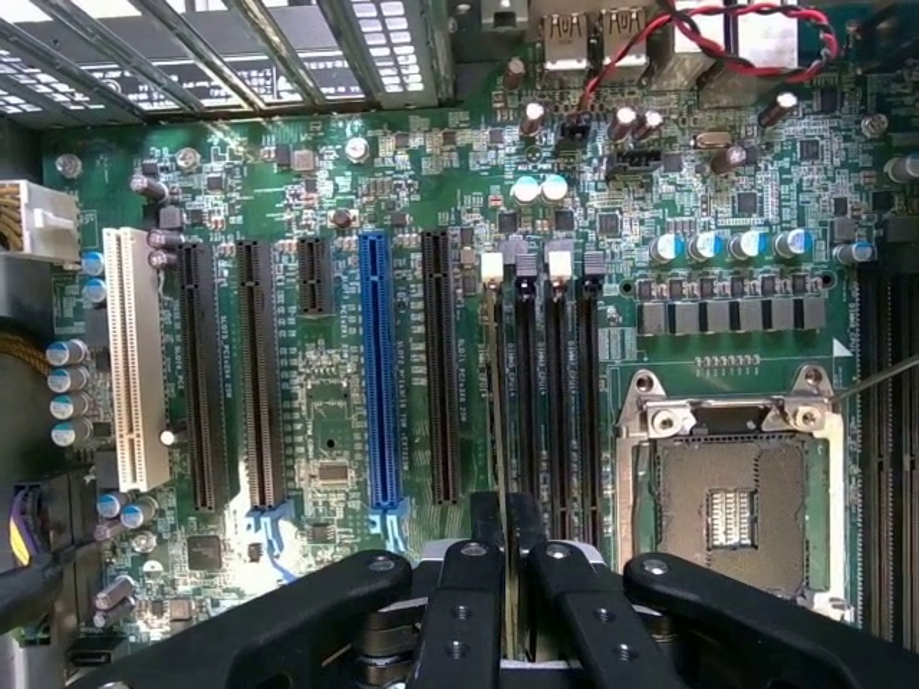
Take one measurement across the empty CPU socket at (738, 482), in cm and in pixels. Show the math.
True size ≈ 7.1 cm
Opposite edges: (620, 484), (828, 481)
Size in the image = √((828 - 620)² + (484 - 481)²) = 208 px
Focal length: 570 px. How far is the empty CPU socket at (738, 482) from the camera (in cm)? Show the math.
Distance = focal length × true size / size in the image = 570 × 7.1 / 208 = 19.5 cm
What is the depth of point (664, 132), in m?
0.188
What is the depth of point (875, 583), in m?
0.191
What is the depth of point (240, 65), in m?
0.193
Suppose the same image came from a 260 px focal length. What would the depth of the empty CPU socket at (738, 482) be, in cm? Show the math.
Distance = focal length × true size / size in the image = 260 × 7.1 / 208 = 8.9 cm
